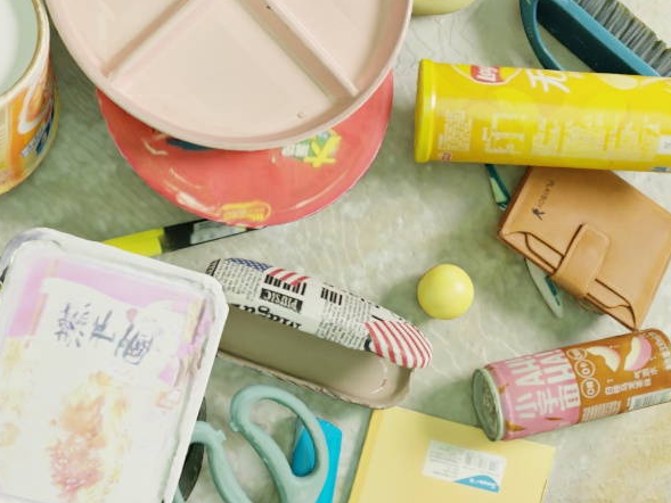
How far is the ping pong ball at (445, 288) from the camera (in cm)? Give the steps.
Opposite edges: (416, 292), (474, 292)
Actual size across the view ≈ 4.2 cm
Apparent size = 474 - 416 = 58 px
Focal length ≈ 1050 px
Distance from the camera = focal length * actual size / apparent size = 1050 * 4.2 / 58 = 76.0 cm
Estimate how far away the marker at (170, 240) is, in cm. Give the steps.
Opposite edges: (103, 242), (255, 229)
Actual size across the view ≈ 10.5 cm
Apparent size = sqrt((255 - 103)^2 + (242 - 229)^2) = 153 px
Distance from the camera = focal length * actual size / apparent size = 1050 * 10.5 / 153 = 72.1 cm
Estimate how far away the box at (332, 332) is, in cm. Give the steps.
Opposite edges: (207, 274), (431, 358)
Actual size across the view ≈ 16.1 cm
Apparent size = sqrt((431 - 207)^2 + (358 - 274)^2) = 239 px
Distance from the camera = focal length * actual size / apparent size = 1050 * 16.1 / 239 = 70.7 cm
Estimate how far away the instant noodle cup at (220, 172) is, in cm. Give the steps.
Opposite edges: (107, 127), (392, 108)
Actual size across the view ≈ 19.2 cm
Apparent size = sqrt((392 - 107)^2 + (127 - 108)^2) = 286 px
Distance from the camera = focal length * actual size / apparent size = 1050 * 19.2 / 286 = 70.5 cm
